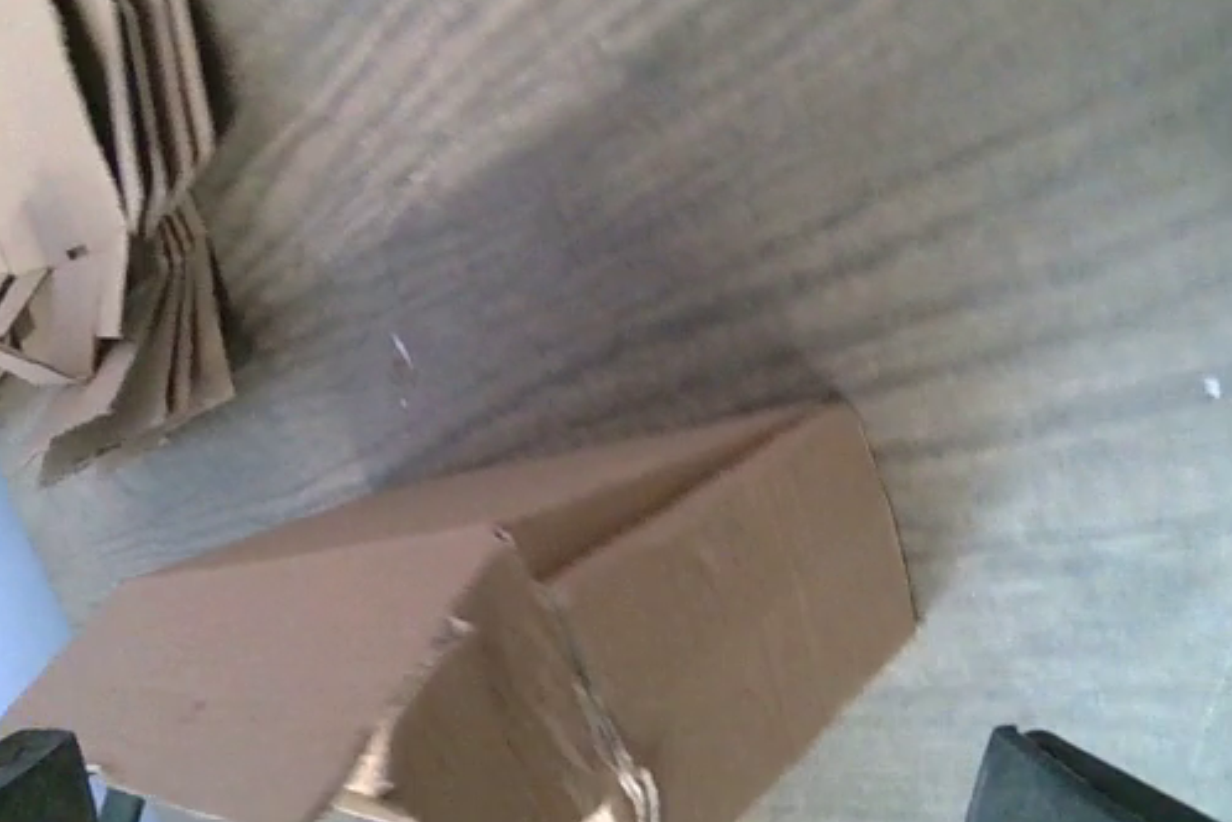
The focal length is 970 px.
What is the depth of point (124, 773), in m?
0.16
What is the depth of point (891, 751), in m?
0.22
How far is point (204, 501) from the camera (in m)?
0.44
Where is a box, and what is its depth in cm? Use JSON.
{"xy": [552, 667], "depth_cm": 13.5}
